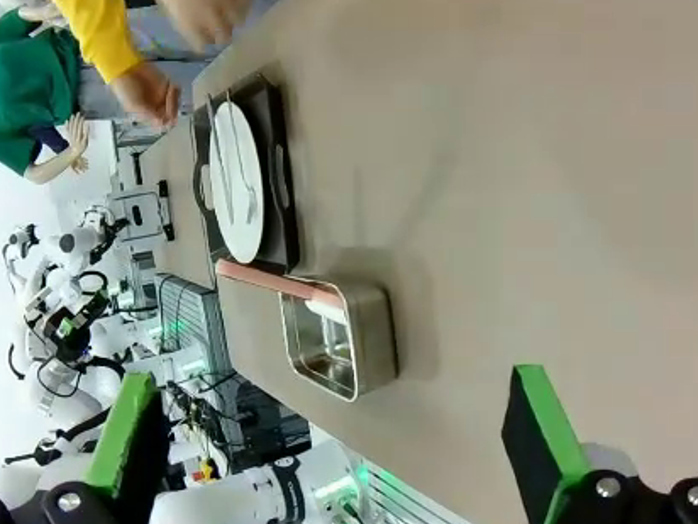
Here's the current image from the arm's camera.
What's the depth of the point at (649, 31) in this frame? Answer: roughly 0.316 m
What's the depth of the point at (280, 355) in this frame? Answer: roughly 0.957 m
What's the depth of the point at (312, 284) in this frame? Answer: roughly 0.659 m
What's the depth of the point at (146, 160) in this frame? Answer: roughly 3.053 m
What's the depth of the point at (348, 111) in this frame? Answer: roughly 0.646 m
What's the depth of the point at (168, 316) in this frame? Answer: roughly 2.733 m
